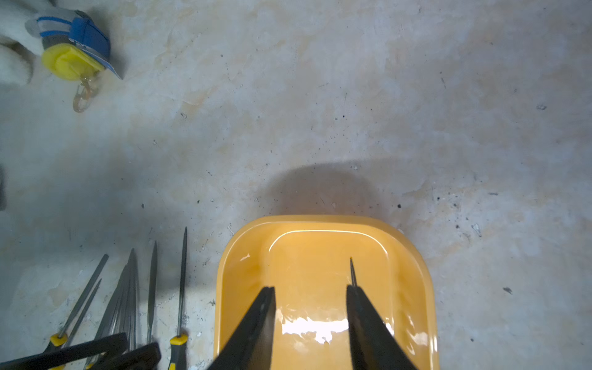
Depth of pixel [425, 140] from the viewer?
1: 10.0 centimetres
2: 21.1 centimetres
2
Depth of pixel [165, 237] from the viewer?
1: 26.6 centimetres
2: 45.9 centimetres
1
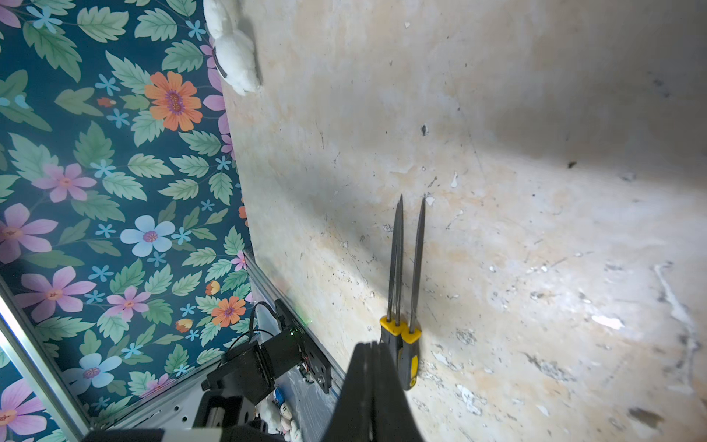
Depth of pixel [611, 290] from the viewer?
1: 23.5 centimetres
2: 3.0 centimetres
3: 5.9 centimetres
4: 11.8 centimetres
4
Depth of pixel [312, 334] from the viewer?
1: 26.4 centimetres
2: 42.8 centimetres
3: 16.3 centimetres
2
